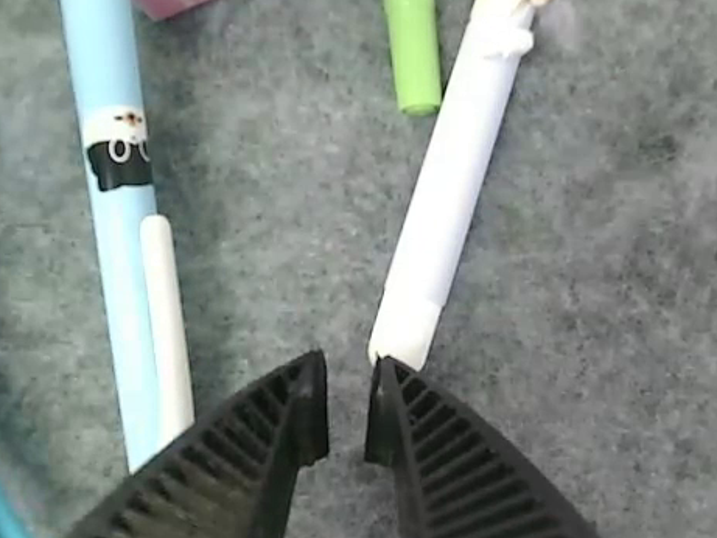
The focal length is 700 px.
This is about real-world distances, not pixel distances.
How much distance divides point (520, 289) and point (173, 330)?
6.7cm

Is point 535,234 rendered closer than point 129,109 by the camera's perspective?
No

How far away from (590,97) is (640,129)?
0.01 meters

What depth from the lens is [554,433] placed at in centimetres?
13.9

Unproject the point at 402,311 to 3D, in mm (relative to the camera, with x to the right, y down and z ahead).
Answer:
(8, 8, 129)

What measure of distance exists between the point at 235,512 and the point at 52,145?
0.276 ft

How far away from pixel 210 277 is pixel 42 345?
33mm

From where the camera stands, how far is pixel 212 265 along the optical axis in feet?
0.45

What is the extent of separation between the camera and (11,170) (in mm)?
135

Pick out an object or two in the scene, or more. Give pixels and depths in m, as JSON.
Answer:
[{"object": "blue pen", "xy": [115, 126], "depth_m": 0.119}, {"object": "white stick", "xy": [458, 190], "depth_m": 0.132}]

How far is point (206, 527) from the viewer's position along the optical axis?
8.5 centimetres

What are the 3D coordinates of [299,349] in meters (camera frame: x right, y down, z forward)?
(-0.011, 0.016, 0.137)

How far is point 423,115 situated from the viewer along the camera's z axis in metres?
0.14

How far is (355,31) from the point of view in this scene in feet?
0.47

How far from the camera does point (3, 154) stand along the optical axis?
13.6 centimetres

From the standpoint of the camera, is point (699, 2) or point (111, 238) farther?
point (699, 2)

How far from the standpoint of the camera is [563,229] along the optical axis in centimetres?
14.2
